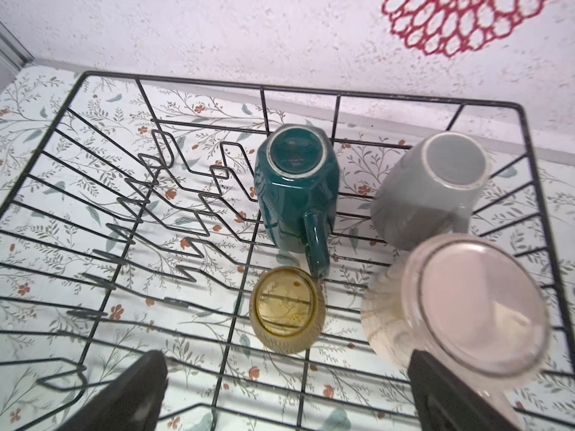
Which way is the grey mug located at (429, 193), left or right of the gripper jaws?

right

Exercise: find the lateral displacement from the fingertips to the rack located at (171, 265). Give it in m.

left by 0.147 m

If the hand keeps moving straight where it points, how far until the fingertips are level with the rack located at (171, 265)? Give it in m.

0.196 m

How far do I shift left or right to line up with the dark teal mug located at (297, 169)? Give it in m.

right by 0.005 m

What is the remaining forward travel for the fingers to reach the dark teal mug located at (297, 169)? Give it in m.

0.127 m

How far past the fingertips, in the pointing direction, is the grey mug located at (429, 193)? Give it in m.

0.132 m

